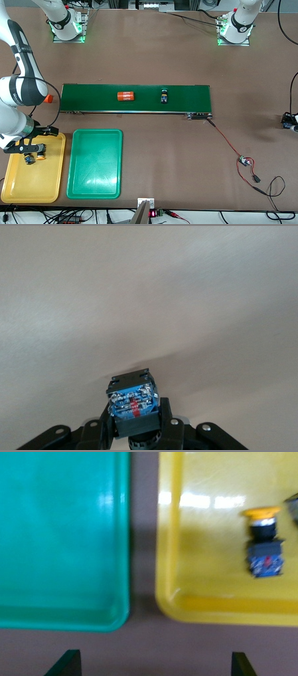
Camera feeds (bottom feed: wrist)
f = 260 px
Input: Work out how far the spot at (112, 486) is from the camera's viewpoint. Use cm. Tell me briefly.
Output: 30.8 centimeters or so.
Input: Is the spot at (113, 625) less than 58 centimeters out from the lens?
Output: yes
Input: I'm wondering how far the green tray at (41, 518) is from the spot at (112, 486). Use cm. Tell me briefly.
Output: approx 9.5 centimeters
